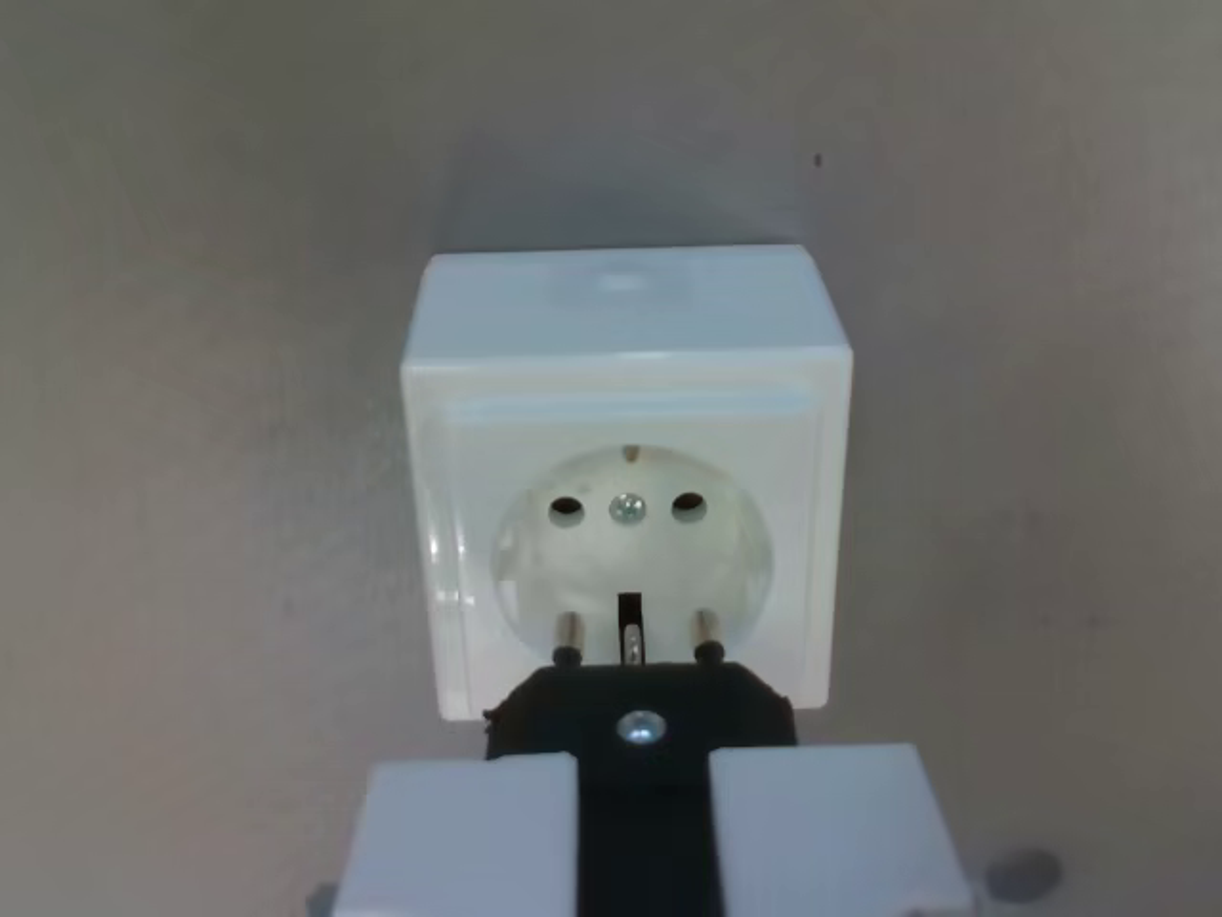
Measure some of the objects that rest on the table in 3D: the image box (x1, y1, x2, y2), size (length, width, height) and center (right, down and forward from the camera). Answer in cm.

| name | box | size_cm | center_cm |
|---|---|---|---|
| white power socket | [401, 246, 852, 720] | [5.9, 5.8, 5.1] | [0.2, 0.1, 18.5] |

